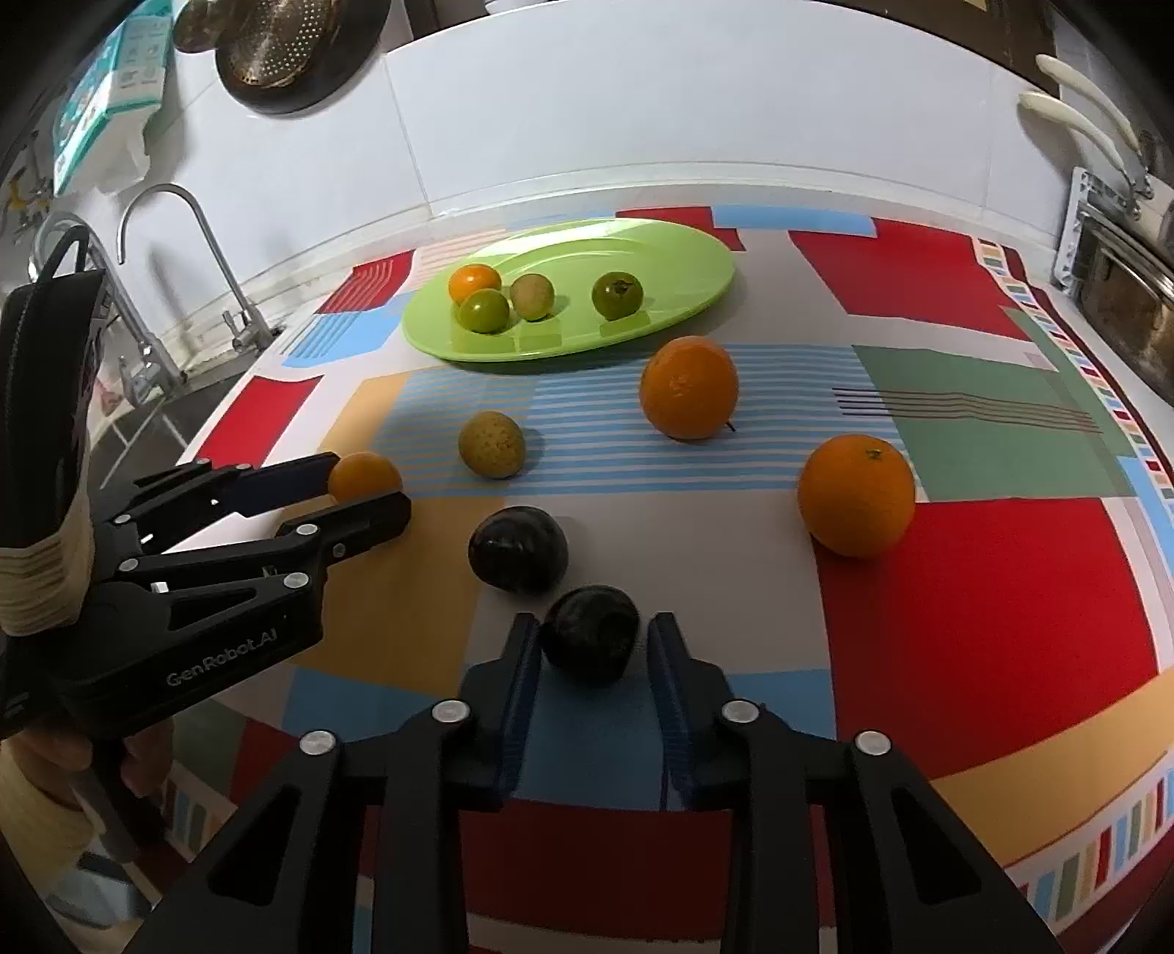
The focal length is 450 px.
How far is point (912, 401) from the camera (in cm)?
17.5
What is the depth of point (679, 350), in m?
0.158
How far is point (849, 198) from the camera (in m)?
0.296
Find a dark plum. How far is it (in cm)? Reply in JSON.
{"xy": [591, 633], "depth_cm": 11.0}
